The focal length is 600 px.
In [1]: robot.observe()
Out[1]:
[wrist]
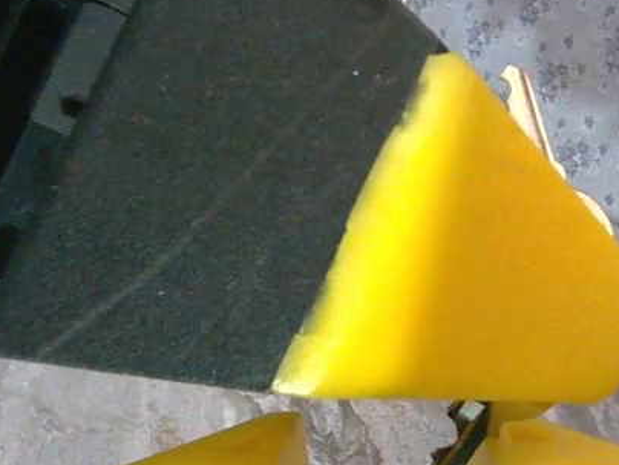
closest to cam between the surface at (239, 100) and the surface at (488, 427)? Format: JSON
{"result": "surface at (239, 100)"}

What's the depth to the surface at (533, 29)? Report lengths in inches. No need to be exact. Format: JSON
{"result_in": 25}

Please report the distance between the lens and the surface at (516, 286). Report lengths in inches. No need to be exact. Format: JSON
{"result_in": 2}

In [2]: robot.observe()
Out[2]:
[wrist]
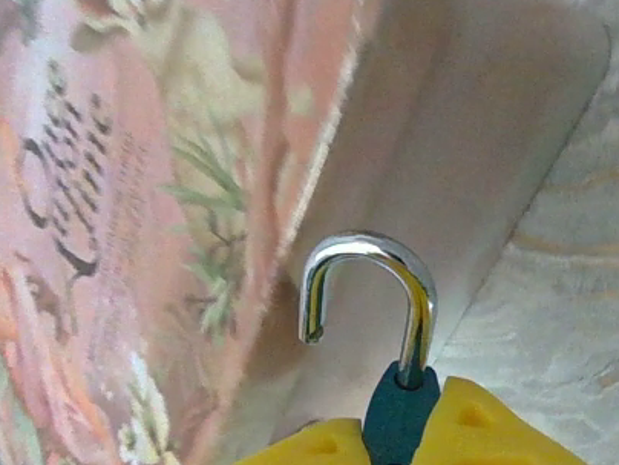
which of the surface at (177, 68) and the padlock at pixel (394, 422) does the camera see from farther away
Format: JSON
{"result": "surface at (177, 68)"}

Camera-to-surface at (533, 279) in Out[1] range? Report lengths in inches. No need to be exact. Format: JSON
{"result_in": 2}

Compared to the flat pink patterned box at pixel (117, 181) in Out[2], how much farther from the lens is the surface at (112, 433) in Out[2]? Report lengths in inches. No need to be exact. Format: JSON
{"result_in": 1}

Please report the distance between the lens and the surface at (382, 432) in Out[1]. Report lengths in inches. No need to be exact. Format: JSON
{"result_in": 16}

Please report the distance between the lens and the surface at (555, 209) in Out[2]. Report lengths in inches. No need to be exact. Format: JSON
{"result_in": 6}

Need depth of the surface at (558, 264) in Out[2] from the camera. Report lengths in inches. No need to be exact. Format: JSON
{"result_in": 6}

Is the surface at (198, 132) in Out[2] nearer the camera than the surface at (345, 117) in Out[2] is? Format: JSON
{"result": false}

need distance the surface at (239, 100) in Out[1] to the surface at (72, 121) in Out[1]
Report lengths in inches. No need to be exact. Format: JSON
{"result_in": 1}

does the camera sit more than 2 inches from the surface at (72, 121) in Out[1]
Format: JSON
{"result": true}

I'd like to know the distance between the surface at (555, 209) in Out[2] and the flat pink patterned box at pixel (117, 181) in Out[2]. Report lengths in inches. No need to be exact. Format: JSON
{"result_in": 4}

